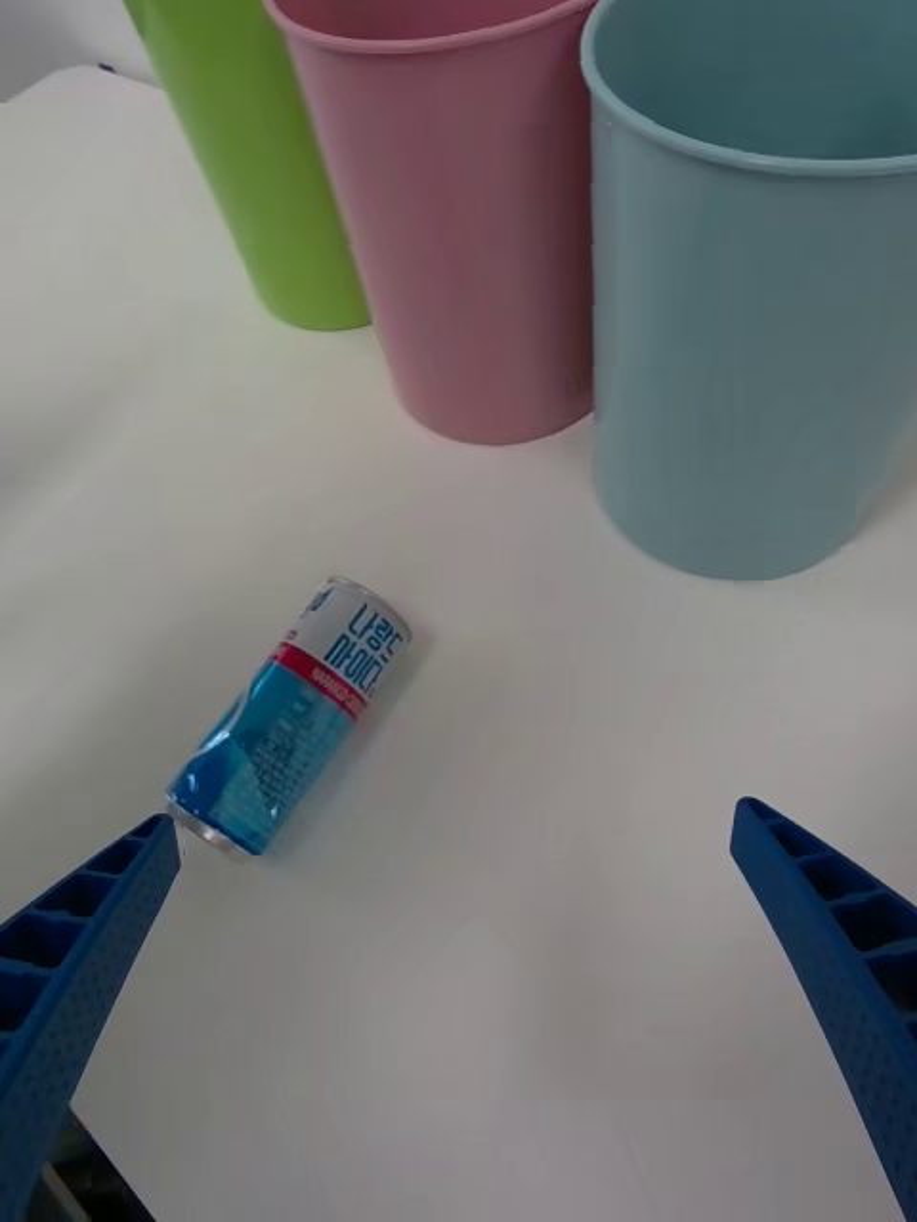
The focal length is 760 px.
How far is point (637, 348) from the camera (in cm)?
30.3
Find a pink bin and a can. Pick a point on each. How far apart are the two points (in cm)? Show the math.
Pink bin: pixel (459, 172), depth: about 32.2 cm
Can: pixel (256, 766), depth: about 33.2 cm
Gap across the image: about 27.4 cm
Depth gap = 33.2 - 32.2 = 1.0 cm
Total distance = sqrt(gap across the image^2 + depth gap^2) = sqrt(27.4^2 + 1.0^2) = 27.4 cm
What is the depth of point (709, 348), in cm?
27.3
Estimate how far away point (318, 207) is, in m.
0.464
